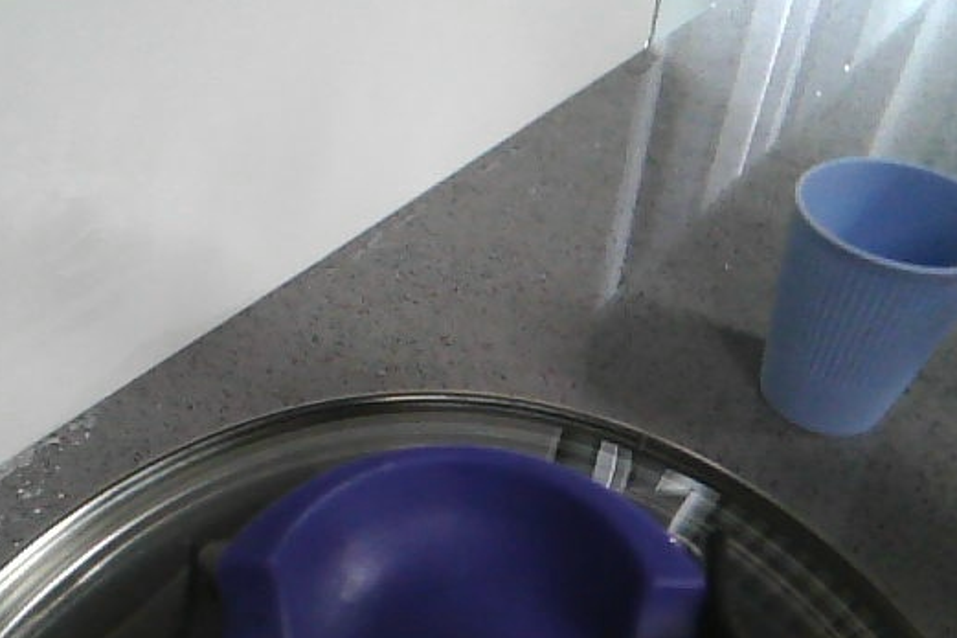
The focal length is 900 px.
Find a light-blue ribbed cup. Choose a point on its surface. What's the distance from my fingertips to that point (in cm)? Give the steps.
Where the fingertips would meet: at (455, 612), depth ≈ 11.6 cm
Light-blue ribbed cup: at (895, 243), depth ≈ 39.5 cm
Forward = object depth - fingertip depth = 39.5 - 11.6 = 27.9 cm
Right of the fingertips ≈ 18.9 cm
Down from the fingertips ≈ -8.1 cm
Straight-line distance = sqrt(forward^2 + right^2 + down^2) = sqrt(27.9^2 + 18.9^2 + (-8.1)^2) = 34.7 cm
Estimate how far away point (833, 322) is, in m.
0.376
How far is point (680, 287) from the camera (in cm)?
49.4
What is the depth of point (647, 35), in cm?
70.1
